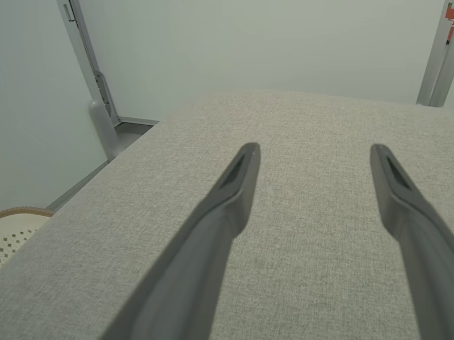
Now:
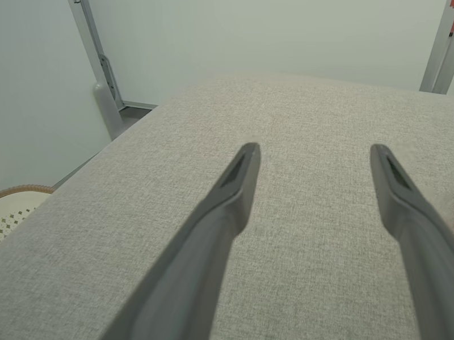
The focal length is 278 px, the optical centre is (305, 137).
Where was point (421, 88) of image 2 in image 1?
[418, 100]
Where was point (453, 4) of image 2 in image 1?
[448, 16]
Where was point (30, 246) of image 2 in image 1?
[22, 283]
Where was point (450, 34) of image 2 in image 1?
[447, 42]
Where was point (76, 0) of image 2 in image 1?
[71, 19]
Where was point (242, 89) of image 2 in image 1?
[239, 107]
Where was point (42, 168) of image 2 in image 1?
[36, 188]
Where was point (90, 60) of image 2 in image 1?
[85, 77]
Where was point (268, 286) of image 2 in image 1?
[270, 324]
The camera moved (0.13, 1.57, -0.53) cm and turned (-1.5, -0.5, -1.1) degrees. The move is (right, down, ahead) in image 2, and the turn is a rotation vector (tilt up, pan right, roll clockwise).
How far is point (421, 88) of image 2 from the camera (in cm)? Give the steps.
Match in image 1: (418, 100)
Lens distortion: small
Corrected for the turn = (418, 100) rotated by (1.5, 0.5, 1.1) degrees = (422, 95)
Parallax in y = 95 - 88 = 7 px, too small to triangulate
Depth ~ 76.7 cm
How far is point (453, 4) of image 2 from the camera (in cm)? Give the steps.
Match in image 1: (448, 16)
Lens distortion: small
Corrected for the turn = (448, 16) rotated by (1.5, 0.5, 1.1) degrees = (455, 10)
Parallax in y = 10 - 4 = 6 px, too small to triangulate
Depth ~ 64.6 cm
